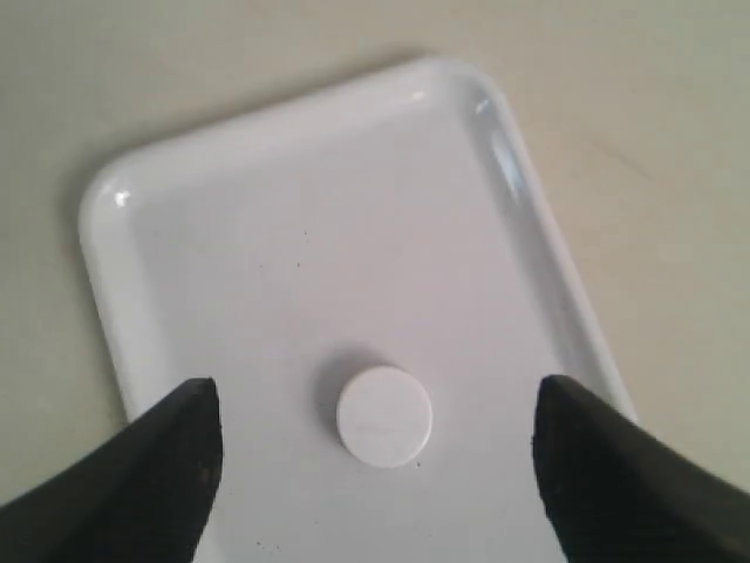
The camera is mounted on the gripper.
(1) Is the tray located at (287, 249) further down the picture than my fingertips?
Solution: No
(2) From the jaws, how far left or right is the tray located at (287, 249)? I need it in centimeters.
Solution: Left 3.9 cm
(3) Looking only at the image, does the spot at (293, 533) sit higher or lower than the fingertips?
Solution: Lower
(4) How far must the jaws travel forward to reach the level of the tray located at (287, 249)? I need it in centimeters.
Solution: 14.6 cm
